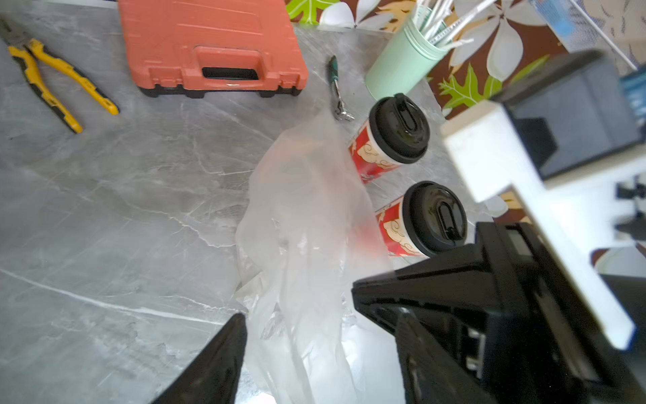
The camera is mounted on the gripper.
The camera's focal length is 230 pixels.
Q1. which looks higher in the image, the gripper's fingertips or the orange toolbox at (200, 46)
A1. The orange toolbox at (200, 46)

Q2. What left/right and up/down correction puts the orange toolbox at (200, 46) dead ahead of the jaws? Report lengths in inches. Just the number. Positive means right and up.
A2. -7.1, +5.0

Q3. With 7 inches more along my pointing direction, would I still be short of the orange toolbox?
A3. Yep

